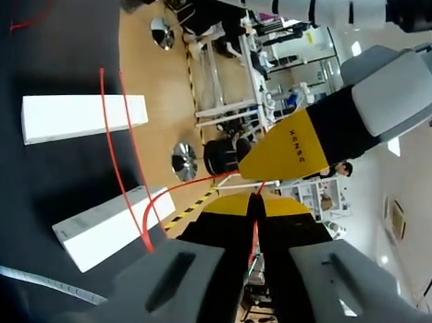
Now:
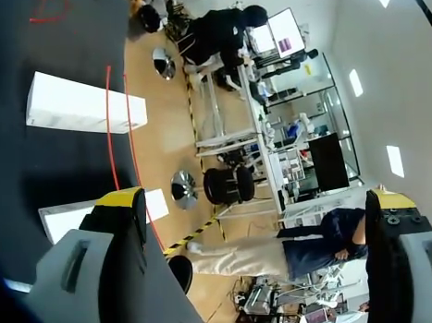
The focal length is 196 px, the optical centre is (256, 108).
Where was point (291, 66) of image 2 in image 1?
[293, 35]
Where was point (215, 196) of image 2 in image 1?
[214, 169]
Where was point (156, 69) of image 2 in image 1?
[155, 40]
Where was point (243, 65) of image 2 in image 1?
[245, 34]
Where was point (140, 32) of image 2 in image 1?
[137, 4]
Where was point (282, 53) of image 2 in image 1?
[285, 23]
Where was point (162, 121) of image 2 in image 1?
[162, 93]
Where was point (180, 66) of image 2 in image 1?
[180, 35]
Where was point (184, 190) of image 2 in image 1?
[184, 162]
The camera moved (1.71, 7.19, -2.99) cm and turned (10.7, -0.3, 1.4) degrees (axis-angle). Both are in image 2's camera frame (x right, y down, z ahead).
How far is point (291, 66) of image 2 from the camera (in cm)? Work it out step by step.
Match in image 1: (293, 35)
Lens distortion: too large to triangulate
Depth by eye ≈ 327.7 cm
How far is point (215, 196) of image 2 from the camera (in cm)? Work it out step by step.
Match in image 1: (214, 169)
Lens distortion: too large to triangulate
Depth by eye ≈ 142.9 cm
